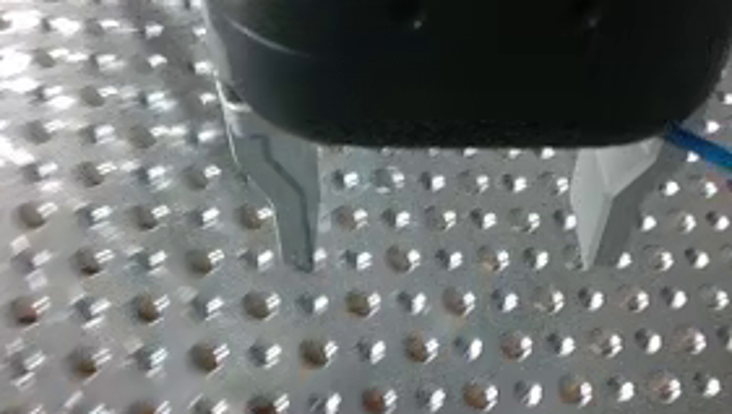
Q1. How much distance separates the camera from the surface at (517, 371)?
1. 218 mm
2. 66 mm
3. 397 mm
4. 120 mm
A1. 1. 218 mm

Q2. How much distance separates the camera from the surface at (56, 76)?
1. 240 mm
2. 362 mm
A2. 1. 240 mm

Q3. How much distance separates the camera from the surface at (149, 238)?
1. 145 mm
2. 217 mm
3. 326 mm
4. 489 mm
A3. 2. 217 mm

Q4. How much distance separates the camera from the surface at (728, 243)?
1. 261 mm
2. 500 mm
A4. 1. 261 mm

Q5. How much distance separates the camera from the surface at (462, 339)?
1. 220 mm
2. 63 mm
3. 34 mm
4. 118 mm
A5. 1. 220 mm

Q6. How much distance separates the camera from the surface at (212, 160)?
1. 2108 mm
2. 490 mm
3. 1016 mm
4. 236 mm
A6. 4. 236 mm

